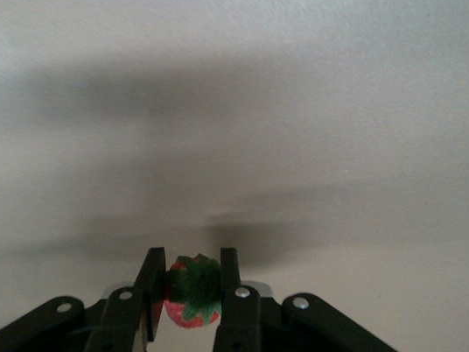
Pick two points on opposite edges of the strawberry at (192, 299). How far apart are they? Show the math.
Actual span ~ 2.8 cm
Endpoints: (192, 258), (192, 327)
Span in the image = 327 - 258 = 69 px
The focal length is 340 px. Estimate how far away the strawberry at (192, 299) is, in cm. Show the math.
Depth = focal length * actual span / span in the image = 340 * 2.8 / 69 = 13.8 cm
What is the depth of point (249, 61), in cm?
15.4
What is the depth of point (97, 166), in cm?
17.3
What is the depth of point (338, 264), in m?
0.185
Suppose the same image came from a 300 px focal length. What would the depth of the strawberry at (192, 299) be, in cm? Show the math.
Depth = focal length * actual span / span in the image = 300 * 2.8 / 69 = 12.2 cm
